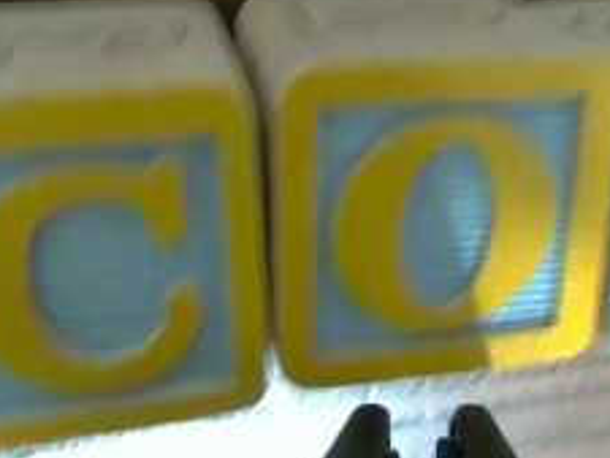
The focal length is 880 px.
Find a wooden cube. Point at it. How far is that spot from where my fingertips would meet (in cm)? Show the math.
Where the fingertips would meet: at (401, 456), depth ≈ 9.5 cm
Wooden cube: at (39, 153), depth ≈ 6.2 cm
Ahead = object depth - fingertip depth = 6.2 - 9.5 = -3.3 cm
Right of the fingertips ≈ -2.5 cm
Down from the fingertips ≈ -3.3 cm
Total distance = √(ahead² + right² + down²) = √((-3.3)² + (-2.5)² + (-3.3)²) = 5.3 cm
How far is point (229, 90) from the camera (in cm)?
6.4
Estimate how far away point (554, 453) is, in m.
0.126
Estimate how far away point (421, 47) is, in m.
0.071
